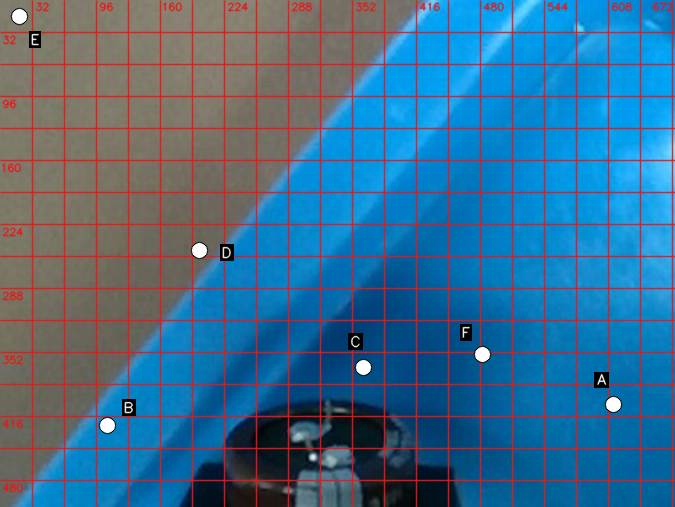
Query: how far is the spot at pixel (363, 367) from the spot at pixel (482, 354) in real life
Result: 0.023 meters
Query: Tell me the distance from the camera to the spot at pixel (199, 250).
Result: 0.175 meters
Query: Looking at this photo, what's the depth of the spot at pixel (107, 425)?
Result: 0.154 meters
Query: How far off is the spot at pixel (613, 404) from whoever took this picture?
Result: 0.170 meters
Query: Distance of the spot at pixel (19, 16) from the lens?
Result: 0.167 meters
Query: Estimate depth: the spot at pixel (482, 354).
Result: 0.171 meters
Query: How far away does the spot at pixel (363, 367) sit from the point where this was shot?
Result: 0.174 meters
